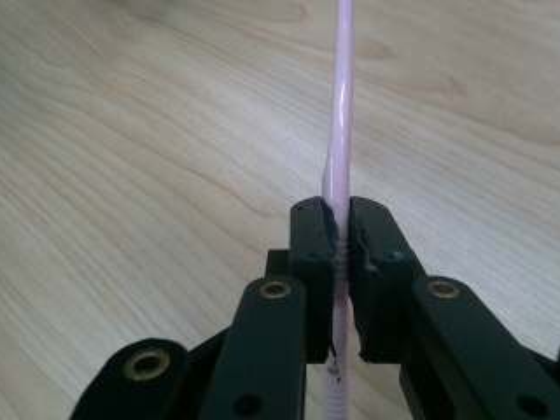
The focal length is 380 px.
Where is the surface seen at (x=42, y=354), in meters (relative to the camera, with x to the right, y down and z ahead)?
(-0.109, 0.067, 0.183)

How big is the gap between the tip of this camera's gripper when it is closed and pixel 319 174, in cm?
6.1

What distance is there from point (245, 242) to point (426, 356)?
11.0cm

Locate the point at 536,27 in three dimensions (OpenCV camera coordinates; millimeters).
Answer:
(113, -81, 159)

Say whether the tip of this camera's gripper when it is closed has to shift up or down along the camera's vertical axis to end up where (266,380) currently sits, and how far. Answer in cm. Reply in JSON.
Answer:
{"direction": "down", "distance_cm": 1.6}

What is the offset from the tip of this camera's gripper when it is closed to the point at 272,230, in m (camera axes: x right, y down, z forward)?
(-0.020, 0.002, 0.056)

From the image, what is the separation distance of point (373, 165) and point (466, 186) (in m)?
0.039

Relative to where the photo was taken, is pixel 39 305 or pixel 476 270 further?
pixel 39 305

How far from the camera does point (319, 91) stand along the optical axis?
179 millimetres

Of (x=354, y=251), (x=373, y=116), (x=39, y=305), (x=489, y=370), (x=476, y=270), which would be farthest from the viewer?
(x=39, y=305)

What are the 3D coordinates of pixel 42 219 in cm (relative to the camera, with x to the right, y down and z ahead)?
(-12.1, 0.5, 20.3)

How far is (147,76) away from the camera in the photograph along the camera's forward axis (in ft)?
0.684

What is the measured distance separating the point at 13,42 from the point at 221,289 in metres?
0.208

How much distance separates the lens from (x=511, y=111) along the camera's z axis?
15.3cm

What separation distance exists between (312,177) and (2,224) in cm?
16.6

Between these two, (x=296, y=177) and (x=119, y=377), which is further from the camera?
(x=296, y=177)

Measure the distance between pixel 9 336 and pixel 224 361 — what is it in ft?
0.611

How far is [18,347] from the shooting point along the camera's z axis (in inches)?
7.38

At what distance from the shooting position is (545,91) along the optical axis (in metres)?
0.151

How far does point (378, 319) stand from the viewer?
7.5 cm

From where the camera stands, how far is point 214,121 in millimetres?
190

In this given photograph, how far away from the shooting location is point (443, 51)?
0.167 metres

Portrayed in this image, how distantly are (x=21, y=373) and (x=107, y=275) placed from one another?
5.9cm

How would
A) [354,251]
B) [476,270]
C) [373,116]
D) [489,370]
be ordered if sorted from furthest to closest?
[373,116] > [476,270] > [354,251] > [489,370]

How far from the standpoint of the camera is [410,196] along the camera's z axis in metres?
0.155

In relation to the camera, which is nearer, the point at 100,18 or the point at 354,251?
the point at 354,251

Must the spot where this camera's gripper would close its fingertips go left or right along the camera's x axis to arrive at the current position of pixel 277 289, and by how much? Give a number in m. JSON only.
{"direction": "left", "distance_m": 0.017}
